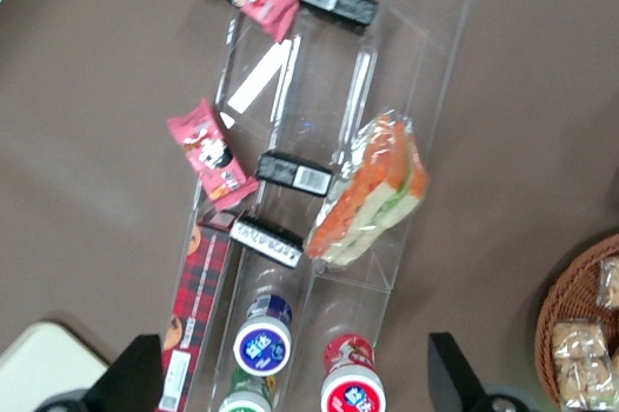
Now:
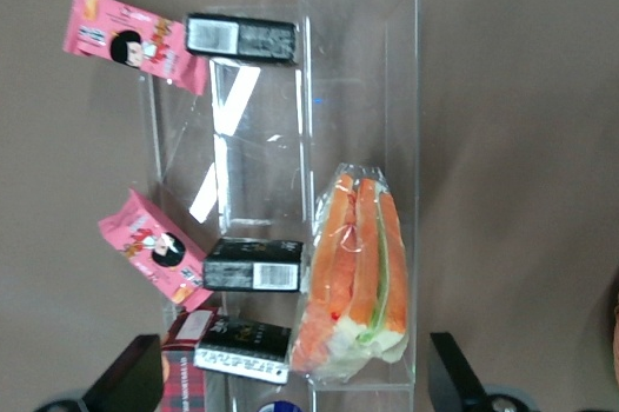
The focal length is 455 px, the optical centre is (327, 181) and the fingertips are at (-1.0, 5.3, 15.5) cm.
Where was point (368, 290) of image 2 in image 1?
[399, 174]
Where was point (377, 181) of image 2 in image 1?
[406, 126]
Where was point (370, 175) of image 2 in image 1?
[402, 121]
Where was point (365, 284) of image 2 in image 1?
[397, 170]
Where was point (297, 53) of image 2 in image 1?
[374, 22]
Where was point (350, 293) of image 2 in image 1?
[386, 172]
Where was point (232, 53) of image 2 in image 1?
[328, 10]
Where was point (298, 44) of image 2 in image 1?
[376, 16]
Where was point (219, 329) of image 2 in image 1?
[252, 216]
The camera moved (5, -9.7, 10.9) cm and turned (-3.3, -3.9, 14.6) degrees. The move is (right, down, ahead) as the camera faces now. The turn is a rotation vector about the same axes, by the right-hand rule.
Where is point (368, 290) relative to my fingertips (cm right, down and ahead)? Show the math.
Same point in image 1: (399, 174)
Lens distortion: small
Without the rotation = (399, 174) rotated by (3.3, 3.9, -14.6) degrees = (424, 126)
Disparity in y = 126 - 290 = -164 px
Pixels from centre = 126 - 181 = -55 px
Depth = (focal length · move down - pixels from centre · move ahead) / disparity = (455 · (-9.7) - (-55) · 10.9) / (-164) = (-4413.5 - (-599.5)) / (-164) = -3814 / (-164) = 23.3 cm
Right of the camera = (x - centre x) · depth / focal length = (368 - 327) · 23.3 / 455 = 2.1 cm
Down from the camera = (y - centre y) · depth / focal length = (290 - 181) · 23.3 / 455 = 5.6 cm
From the fingertips = (right, down, depth) - fingertips = (2.1, 5.6, 23.3) - (-1.0, 5.3, 15.5) = (3.1, 0.3, 7.8) cm
Would closing now pinch that exact spot? no
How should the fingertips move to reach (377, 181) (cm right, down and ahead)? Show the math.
Same point in image 1: (406, 126)
Lens distortion: small
Without the rotation = (406, 126) rotated by (3.3, 3.9, -14.6) degrees = (419, 76)
Disparity in y = 76 - 181 = -105 px
Pixels from centre = 76 - 181 = -105 px
Depth = (focal length · move down - pixels from centre · move ahead) / disparity = (455 · (-9.7) - (-105) · 10.9) / (-105) = (-4413.5 - (-1144.5)) / (-105) = -3269 / (-105) = 31.1 cm
Right of the camera = (x - centre x) · depth / focal length = (377 - 327) · 31.1 / 455 = 3.4 cm
Down from the camera = (y - centre y) · depth / focal length = (181 - 181) · 31.1 / 455 = 0.0 cm
From the fingertips = (right, down, depth) - fingertips = (3.4, 0.0, 31.1) - (-1.0, 5.3, 15.5) = (4.4, -5.3, 15.6) cm
Would closing now pinch that exact spot? no
